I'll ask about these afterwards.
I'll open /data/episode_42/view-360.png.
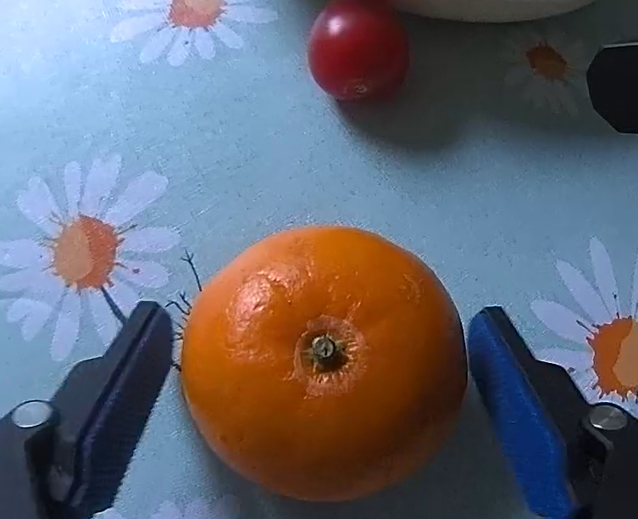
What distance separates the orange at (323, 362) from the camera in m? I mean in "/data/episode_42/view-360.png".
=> 0.087
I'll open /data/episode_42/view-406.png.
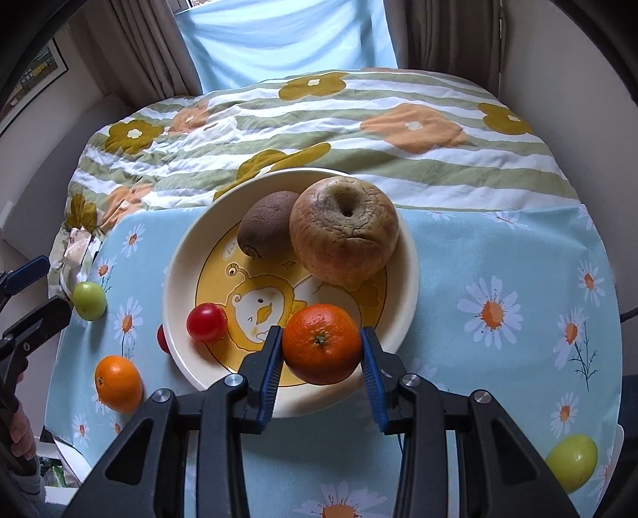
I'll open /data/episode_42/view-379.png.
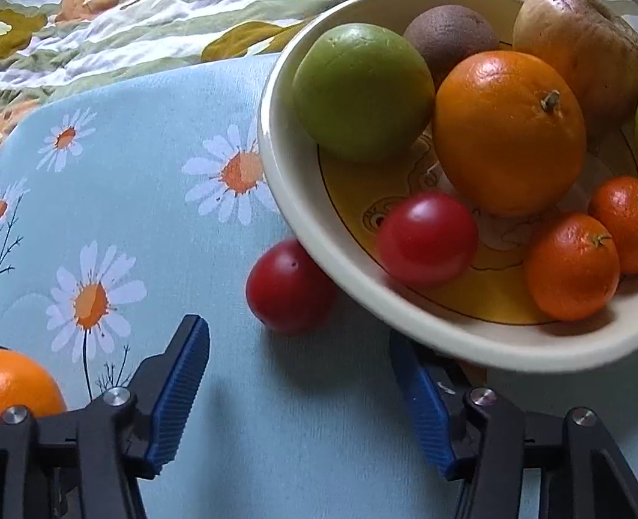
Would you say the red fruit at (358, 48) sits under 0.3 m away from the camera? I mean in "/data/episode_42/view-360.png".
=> yes
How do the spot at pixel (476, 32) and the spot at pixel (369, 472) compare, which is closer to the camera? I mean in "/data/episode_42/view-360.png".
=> spot at pixel (369, 472)
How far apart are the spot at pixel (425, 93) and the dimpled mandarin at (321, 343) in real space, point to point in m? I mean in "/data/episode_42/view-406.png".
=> 0.911
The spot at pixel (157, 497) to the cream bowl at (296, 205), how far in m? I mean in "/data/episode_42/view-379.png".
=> 0.123
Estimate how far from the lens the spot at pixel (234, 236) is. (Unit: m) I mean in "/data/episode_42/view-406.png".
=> 0.224
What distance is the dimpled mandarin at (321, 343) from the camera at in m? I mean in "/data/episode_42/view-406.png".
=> 0.100
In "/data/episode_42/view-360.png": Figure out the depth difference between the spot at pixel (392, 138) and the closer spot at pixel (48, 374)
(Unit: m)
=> 0.022
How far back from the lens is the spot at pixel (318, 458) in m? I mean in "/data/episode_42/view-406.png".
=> 0.135
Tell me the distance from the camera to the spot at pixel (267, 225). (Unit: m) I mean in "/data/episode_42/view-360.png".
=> 0.142
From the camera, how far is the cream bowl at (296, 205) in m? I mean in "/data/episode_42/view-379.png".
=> 0.112
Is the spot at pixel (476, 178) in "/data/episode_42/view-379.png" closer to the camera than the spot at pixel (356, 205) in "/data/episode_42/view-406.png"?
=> yes
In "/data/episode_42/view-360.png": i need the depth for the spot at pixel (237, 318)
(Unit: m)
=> 0.091
